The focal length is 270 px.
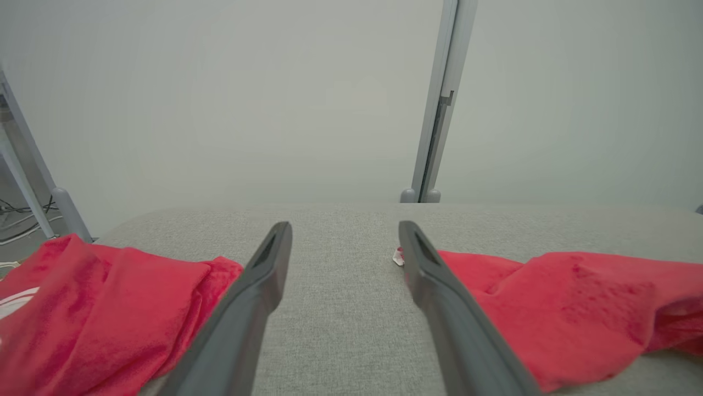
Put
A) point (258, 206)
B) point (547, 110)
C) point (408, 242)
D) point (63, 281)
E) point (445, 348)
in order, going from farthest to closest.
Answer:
1. point (547, 110)
2. point (258, 206)
3. point (63, 281)
4. point (408, 242)
5. point (445, 348)

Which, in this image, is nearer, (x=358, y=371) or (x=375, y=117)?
(x=358, y=371)

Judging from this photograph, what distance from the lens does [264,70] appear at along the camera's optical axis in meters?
0.60

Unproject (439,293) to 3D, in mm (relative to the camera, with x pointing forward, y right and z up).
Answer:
(73, 24, -23)

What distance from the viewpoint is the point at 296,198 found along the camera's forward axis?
0.76 metres

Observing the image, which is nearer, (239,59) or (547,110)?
(239,59)

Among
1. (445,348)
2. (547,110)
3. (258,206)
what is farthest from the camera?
(547,110)

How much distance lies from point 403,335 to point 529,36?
0.72m

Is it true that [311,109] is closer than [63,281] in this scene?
No

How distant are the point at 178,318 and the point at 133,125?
2.165 feet

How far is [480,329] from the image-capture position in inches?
2.44

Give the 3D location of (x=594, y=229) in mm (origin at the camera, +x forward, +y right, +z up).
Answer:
(386, 360, -28)

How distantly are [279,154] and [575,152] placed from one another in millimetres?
827

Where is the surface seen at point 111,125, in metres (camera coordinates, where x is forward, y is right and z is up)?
(0.631, -0.579, 0.204)

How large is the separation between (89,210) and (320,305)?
0.88 metres

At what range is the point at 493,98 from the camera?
2.162 ft

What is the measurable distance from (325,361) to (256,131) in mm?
597

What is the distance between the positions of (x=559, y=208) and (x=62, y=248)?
26.42 inches

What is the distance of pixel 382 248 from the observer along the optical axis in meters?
0.32

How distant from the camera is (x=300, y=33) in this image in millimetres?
566

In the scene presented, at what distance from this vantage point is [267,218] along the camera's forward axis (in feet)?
1.27

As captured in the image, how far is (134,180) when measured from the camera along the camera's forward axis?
70.8 centimetres

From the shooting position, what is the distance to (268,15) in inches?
21.45
